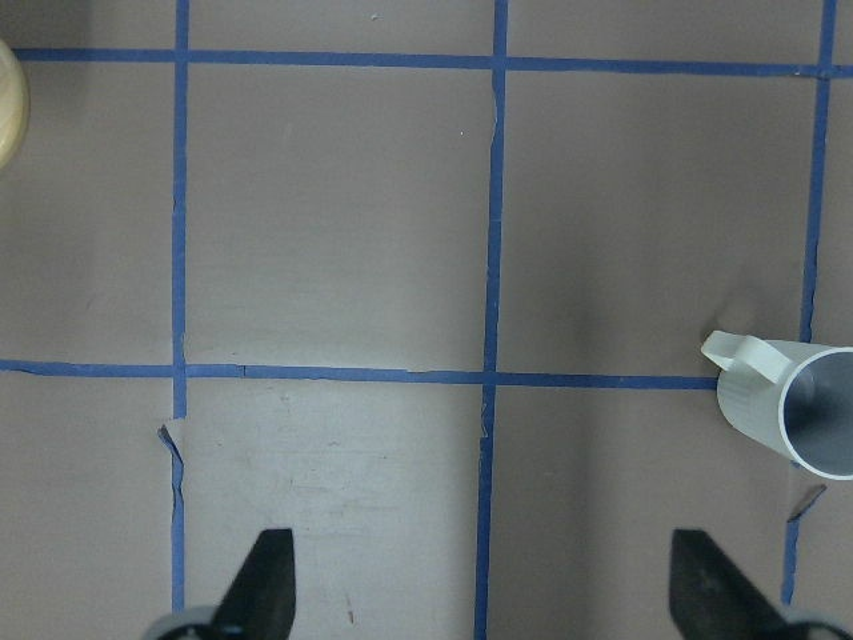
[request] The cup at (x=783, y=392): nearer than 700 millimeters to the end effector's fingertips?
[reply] yes
